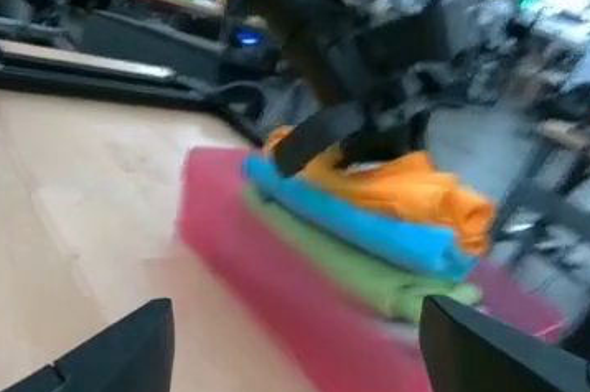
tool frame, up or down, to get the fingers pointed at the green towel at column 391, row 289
down
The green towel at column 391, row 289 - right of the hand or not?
yes
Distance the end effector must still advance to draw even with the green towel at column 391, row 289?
17.8 centimeters
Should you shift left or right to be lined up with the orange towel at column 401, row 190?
right
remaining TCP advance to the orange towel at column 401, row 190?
20.0 centimeters
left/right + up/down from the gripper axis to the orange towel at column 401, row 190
7.9 centimeters to the right / 3.2 centimeters down
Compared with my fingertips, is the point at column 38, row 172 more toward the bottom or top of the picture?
top
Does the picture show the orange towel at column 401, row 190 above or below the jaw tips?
above
